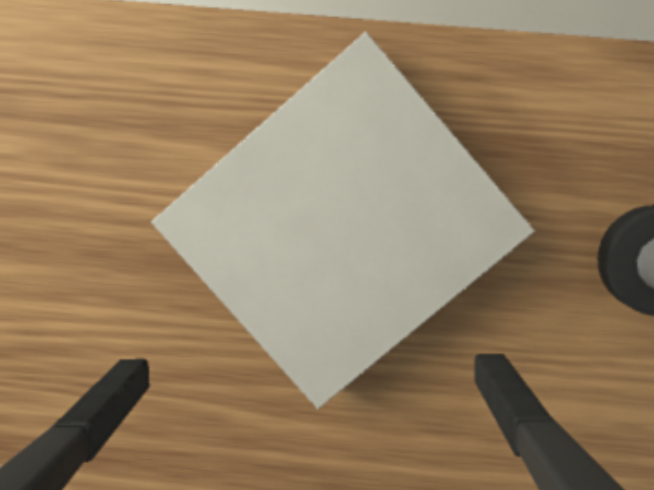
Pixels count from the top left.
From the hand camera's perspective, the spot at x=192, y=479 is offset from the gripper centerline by 23.8 centimetres down.
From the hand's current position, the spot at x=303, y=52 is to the left.
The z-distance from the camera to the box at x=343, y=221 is 41.4 centimetres.
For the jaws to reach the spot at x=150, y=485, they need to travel 16.4 centimetres to the left, 24.4 centimetres down and 32.0 centimetres forward.
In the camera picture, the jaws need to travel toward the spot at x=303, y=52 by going up.
